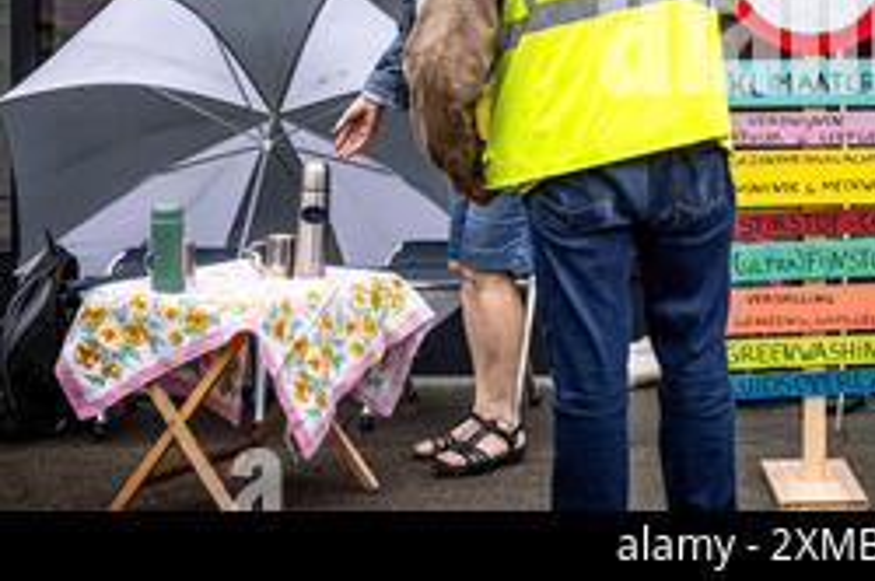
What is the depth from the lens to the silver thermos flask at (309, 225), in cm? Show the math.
Edges: (318, 158), (308, 277)
Real span across the line of sight: about 28.3 cm
Span in the image = sqrt((318 - 308)^2 + (277 - 158)^2) = 119 px
Focal length: about 4530 px
Distance from the camera = focal length * real span / span in the image = 4530 * 28.3 / 119 = 1077.3 cm
